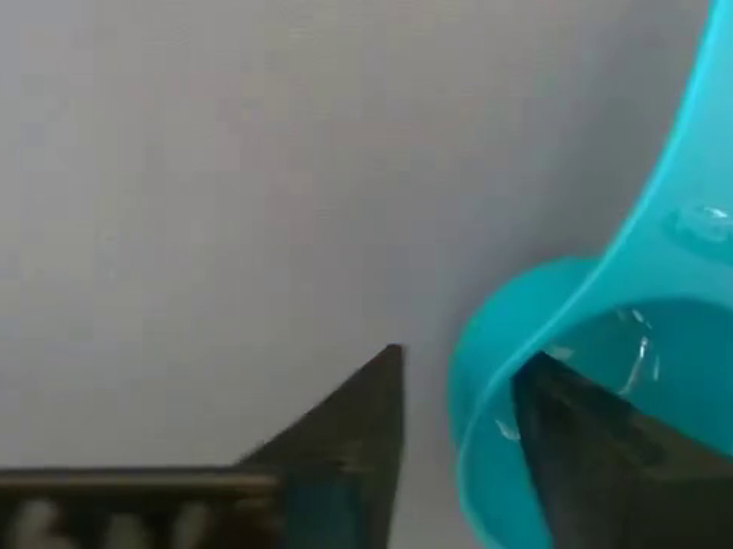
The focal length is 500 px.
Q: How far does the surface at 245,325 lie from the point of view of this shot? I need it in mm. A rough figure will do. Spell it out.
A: one hundred thirty-one millimetres
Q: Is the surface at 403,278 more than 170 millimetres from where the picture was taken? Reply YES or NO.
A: NO
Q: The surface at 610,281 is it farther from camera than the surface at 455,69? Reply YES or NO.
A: NO
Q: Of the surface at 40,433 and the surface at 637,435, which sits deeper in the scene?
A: the surface at 40,433
